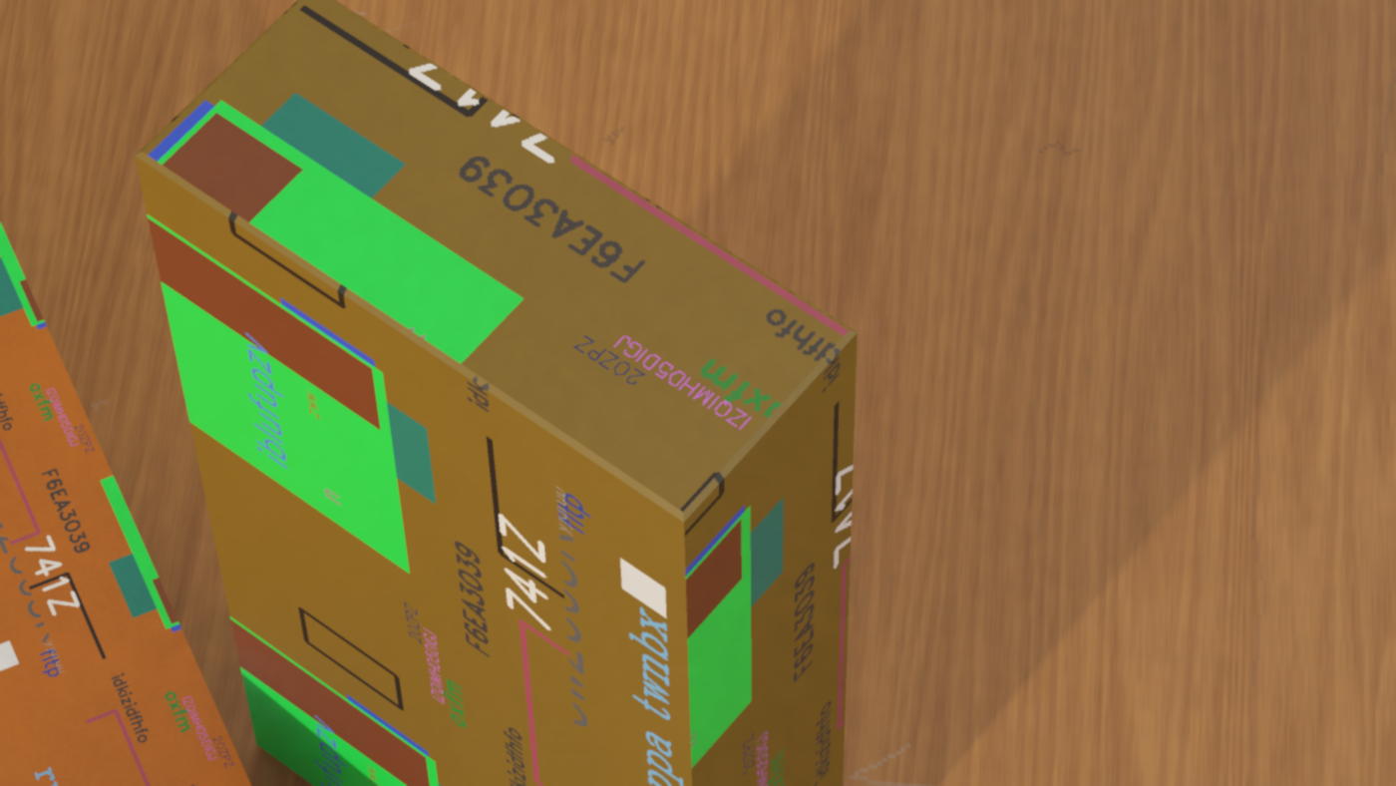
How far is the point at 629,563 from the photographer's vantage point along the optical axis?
60.0 centimetres

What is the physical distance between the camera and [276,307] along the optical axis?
24.33 inches

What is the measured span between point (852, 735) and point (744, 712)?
11.8cm

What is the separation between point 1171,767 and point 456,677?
146 mm

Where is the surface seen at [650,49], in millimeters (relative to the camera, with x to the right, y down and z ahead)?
(-9, -66, 841)

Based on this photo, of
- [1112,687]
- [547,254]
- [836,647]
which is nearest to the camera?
[547,254]

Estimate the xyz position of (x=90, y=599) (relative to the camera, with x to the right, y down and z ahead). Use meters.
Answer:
(-0.103, 0.035, 0.743)

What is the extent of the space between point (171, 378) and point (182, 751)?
0.322 ft

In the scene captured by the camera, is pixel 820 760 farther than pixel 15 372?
No

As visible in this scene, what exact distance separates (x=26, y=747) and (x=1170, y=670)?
0.199m

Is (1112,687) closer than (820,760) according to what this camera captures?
No

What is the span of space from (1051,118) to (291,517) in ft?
0.715

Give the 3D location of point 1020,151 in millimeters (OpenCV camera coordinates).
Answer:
(61, -46, 827)

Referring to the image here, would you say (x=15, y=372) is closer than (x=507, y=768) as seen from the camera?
No

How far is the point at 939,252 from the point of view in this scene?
2.673 ft

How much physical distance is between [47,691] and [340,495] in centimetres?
10.4

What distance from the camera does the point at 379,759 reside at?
0.723m

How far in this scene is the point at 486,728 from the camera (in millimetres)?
681

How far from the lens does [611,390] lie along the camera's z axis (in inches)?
23.21

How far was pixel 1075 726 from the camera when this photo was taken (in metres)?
0.760

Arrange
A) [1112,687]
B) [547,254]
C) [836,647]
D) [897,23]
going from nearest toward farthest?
[547,254], [836,647], [1112,687], [897,23]

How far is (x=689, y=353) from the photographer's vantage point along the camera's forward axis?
0.593 meters

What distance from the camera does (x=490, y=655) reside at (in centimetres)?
65.8
